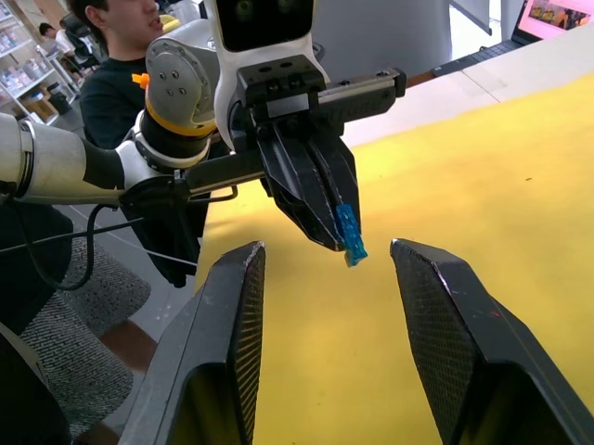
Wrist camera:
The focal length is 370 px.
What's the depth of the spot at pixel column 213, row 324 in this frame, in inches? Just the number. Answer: 2.5
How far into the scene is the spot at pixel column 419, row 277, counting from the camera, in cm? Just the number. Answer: 8.3
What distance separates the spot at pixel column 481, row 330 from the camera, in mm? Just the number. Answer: 61
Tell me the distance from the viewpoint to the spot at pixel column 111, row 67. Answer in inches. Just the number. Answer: 35.5
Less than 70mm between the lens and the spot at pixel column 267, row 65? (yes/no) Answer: no
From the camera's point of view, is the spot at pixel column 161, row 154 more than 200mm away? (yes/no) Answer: yes
